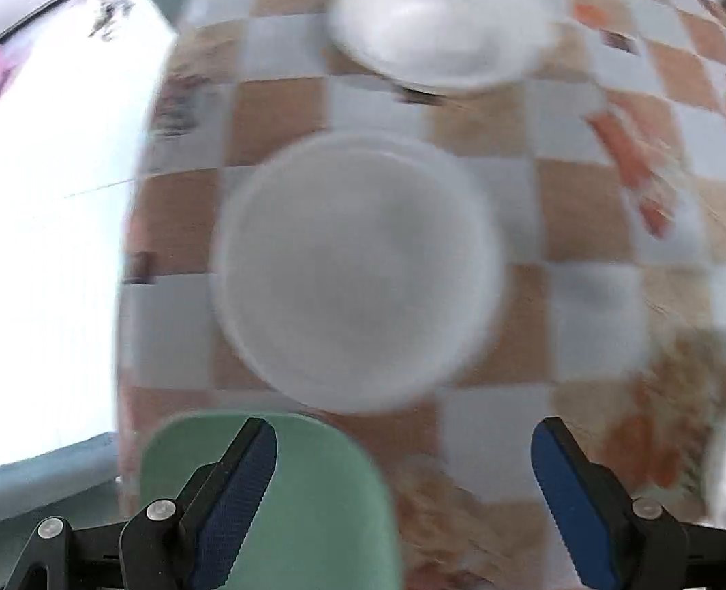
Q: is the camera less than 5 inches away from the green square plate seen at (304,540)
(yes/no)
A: No.
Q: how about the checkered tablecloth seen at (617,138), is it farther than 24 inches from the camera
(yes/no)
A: No.
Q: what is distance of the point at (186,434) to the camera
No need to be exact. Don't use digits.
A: Eight inches.
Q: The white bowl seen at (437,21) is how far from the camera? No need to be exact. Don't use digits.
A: Ten inches.
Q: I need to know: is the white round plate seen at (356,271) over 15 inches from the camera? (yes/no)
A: No.
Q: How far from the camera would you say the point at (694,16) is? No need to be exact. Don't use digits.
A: Ten inches.
